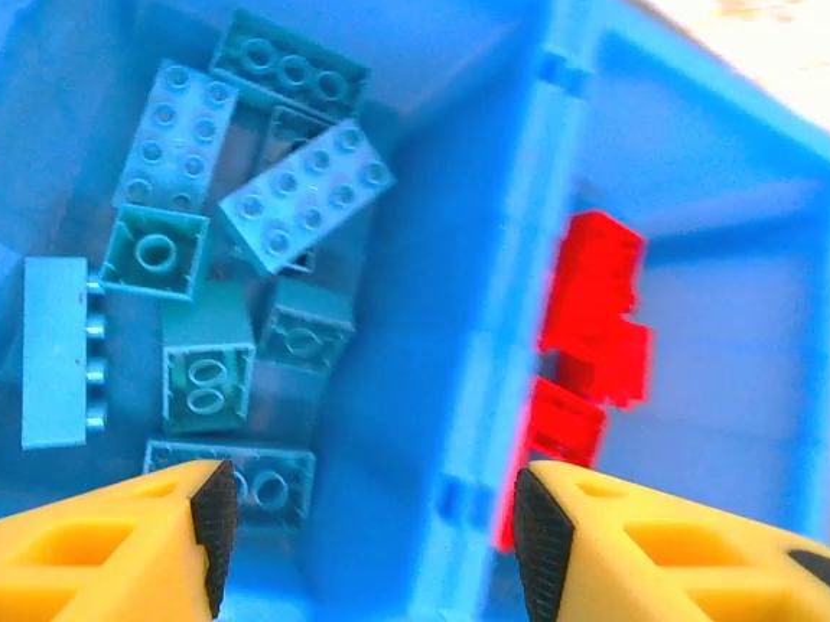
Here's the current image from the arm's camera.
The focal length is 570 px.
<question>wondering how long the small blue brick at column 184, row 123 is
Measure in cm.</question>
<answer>About 5.7 cm, I think.</answer>
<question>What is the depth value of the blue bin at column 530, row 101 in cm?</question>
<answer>About 17.2 cm.</answer>
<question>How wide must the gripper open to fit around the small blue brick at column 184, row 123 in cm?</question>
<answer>It measures about 3.1 cm.</answer>
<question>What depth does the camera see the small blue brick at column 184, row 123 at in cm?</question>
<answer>21.9 cm.</answer>
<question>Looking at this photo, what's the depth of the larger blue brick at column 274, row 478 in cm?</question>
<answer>It's roughly 22.0 cm from the lens.</answer>
